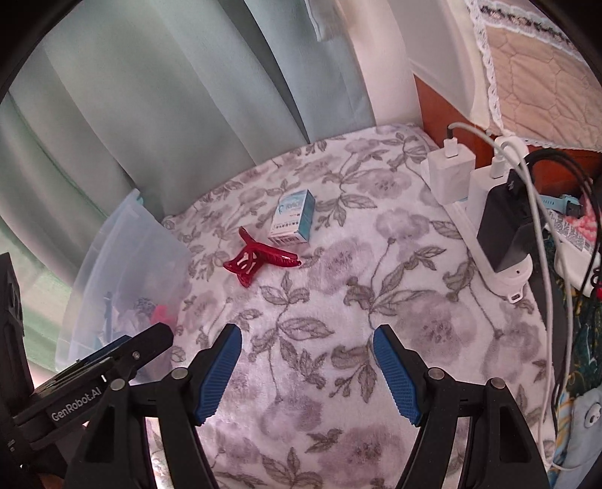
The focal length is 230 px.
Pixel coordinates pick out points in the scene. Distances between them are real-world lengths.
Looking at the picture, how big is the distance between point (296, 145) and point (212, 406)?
1.376 feet

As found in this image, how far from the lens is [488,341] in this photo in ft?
0.463

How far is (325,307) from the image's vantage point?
22.7 centimetres

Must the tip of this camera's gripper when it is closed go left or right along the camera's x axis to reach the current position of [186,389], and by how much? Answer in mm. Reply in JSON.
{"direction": "left", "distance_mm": 43}

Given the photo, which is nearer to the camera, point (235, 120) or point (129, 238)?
point (129, 238)

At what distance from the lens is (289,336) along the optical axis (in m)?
0.226

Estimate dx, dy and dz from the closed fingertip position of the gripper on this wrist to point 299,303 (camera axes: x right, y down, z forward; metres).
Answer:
(-0.007, 0.004, 0.113)

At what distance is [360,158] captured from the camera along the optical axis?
1.073ft

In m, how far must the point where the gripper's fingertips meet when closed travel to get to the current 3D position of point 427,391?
0.079

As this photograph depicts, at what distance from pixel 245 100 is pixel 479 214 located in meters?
0.350

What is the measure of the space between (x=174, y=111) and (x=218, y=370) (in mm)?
406

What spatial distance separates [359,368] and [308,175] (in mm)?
295

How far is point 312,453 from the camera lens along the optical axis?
0.503ft

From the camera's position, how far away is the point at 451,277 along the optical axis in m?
0.184

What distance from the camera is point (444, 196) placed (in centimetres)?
18.9

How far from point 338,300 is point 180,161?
398 mm

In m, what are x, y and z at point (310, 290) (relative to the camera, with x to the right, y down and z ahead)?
(0.006, 0.027, 0.245)

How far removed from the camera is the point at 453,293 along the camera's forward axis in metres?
0.177

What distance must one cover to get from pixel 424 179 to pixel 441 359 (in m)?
0.211

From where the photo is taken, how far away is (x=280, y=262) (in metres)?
0.270

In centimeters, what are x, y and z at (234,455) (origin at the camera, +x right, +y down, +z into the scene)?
(-7.4, 20.0, 17.3)

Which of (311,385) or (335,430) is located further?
(311,385)

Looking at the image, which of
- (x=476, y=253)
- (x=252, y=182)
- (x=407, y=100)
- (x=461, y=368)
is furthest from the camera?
(x=252, y=182)

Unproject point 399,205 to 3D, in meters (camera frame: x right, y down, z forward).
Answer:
(0.111, -0.070, 0.252)

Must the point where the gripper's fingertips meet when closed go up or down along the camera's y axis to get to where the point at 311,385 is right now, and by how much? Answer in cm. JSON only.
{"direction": "down", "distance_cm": 7.3}

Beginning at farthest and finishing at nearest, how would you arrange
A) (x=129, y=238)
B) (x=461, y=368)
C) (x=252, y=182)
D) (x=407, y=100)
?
(x=252, y=182) > (x=407, y=100) > (x=129, y=238) > (x=461, y=368)

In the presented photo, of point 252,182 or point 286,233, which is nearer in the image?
point 286,233
